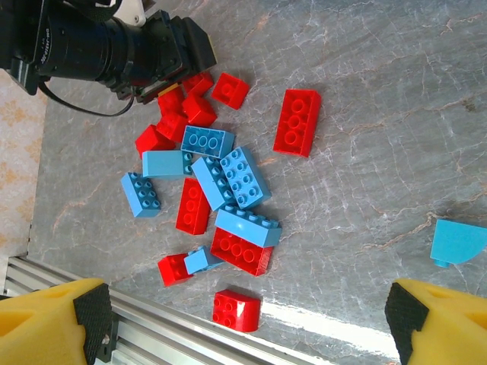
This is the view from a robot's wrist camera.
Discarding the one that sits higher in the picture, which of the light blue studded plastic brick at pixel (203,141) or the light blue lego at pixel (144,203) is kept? the light blue lego
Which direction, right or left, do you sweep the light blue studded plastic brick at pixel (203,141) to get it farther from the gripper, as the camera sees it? left
